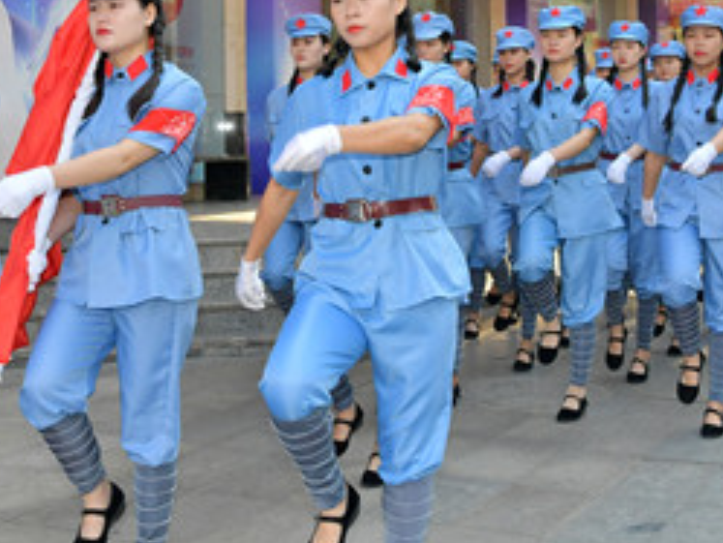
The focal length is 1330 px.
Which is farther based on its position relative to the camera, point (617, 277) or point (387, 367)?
point (617, 277)

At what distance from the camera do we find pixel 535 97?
8859mm

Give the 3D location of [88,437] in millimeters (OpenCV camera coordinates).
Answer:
(-936, 564, 4604)

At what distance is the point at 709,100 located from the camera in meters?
7.36

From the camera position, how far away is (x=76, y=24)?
15.0 feet

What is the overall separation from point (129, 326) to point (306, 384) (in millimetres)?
791

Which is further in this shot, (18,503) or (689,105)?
(689,105)

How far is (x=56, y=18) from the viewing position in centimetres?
1236

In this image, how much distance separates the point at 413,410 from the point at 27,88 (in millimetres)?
9173

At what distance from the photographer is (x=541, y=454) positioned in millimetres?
6430

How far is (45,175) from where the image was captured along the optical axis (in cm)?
402

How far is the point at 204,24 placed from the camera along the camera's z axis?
16123 millimetres

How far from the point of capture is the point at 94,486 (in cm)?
476

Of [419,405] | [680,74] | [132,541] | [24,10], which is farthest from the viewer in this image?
[24,10]

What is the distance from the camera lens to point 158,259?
431 cm

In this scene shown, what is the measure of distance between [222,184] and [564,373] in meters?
7.49

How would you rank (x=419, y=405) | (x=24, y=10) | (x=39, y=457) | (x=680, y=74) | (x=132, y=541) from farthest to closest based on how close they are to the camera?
(x=24, y=10), (x=680, y=74), (x=39, y=457), (x=132, y=541), (x=419, y=405)

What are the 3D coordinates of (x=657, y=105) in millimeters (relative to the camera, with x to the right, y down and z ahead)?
(1667, -937, 7559)

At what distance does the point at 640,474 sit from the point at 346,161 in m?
2.69

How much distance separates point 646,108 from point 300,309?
165 inches

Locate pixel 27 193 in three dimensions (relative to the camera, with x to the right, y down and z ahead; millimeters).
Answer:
(-1018, -237, 4016)

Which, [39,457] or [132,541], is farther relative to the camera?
[39,457]

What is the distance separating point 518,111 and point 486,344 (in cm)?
191
